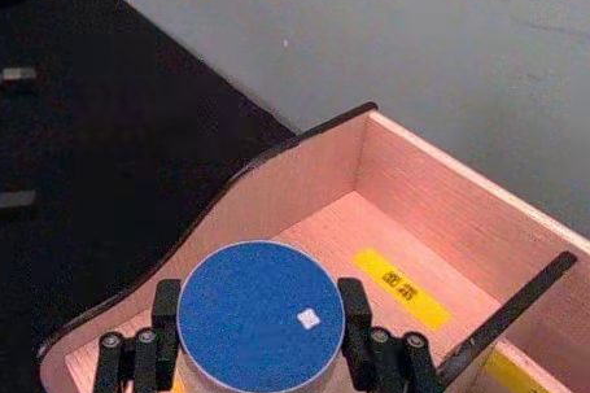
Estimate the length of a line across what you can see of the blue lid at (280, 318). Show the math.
Actual size ≈ 4.6 cm
Opposite edges: (178, 318), (344, 318)
Apparent size = 344 - 178 = 166 px
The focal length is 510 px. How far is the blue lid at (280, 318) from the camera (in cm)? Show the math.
Distance = focal length × actual size / apparent size = 510 × 4.6 / 166 = 14.1 cm
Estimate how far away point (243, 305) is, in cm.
14.3
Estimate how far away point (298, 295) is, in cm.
14.4
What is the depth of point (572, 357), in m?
0.210
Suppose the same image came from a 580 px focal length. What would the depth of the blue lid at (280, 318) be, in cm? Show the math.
Distance = focal length × actual size / apparent size = 580 × 4.6 / 166 = 16.1 cm
